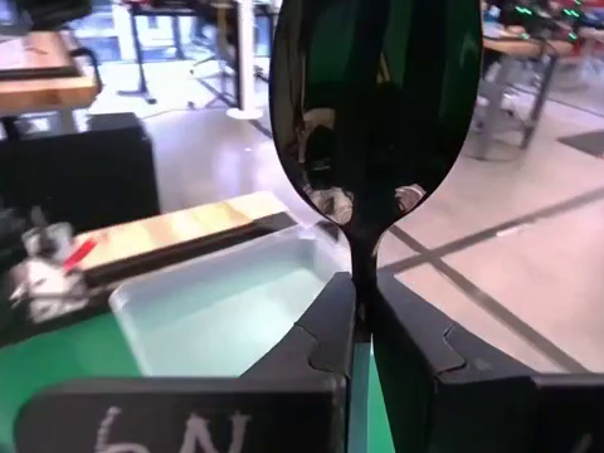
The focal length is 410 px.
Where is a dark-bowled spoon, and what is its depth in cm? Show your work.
Pixel: (374, 74)
Edges: (279, 157), (456, 157)
Apparent size = 456 - 279 = 177 px
Physical size ≈ 3.9 cm
Distance = focal length × physical size / apparent size = 410 × 3.9 / 177 = 9.0 cm
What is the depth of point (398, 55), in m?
0.082
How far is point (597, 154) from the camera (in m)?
3.270
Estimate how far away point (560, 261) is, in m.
2.040
